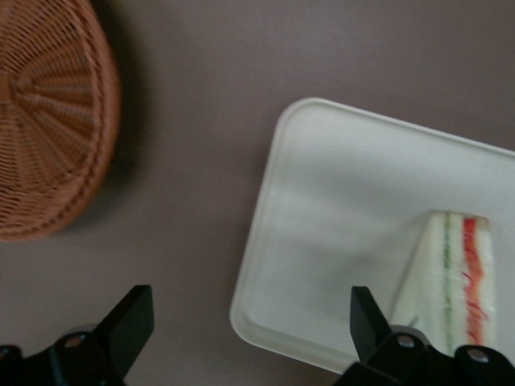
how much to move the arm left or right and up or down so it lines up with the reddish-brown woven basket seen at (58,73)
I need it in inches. 7.7 inches to the left, 5.0 inches up.
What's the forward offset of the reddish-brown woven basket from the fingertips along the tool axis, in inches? 7.0 inches.
